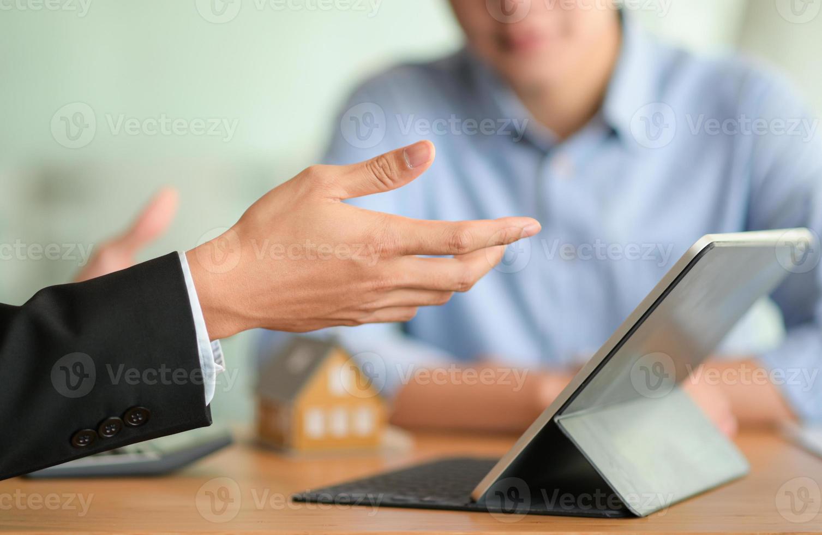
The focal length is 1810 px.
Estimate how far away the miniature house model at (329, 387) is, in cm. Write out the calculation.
Endpoints: (256, 407), (387, 408)
True size ≈ 8.9 cm
Size in the image = sqrt((387 - 256)^2 + (408 - 407)^2) = 131 px
Depth = focal length * true size / size in the image = 1810 * 8.9 / 131 = 123.0 cm
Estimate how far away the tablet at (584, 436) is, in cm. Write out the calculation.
Endpoints: (373, 506), (809, 232)
True size ≈ 27.8 cm
Size in the image = sqrt((809 - 373)^2 + (506 - 232)^2) = 515 px
Depth = focal length * true size / size in the image = 1810 * 27.8 / 515 = 97.7 cm
